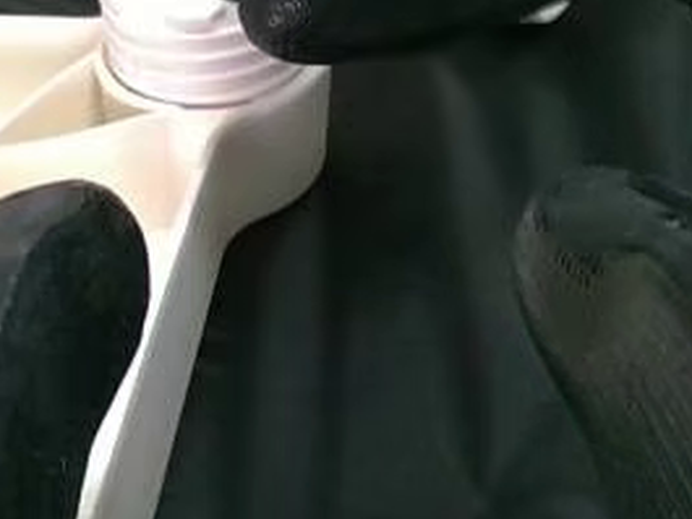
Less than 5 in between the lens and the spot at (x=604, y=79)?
No.

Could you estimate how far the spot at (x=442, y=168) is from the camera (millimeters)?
Around 234 mm.

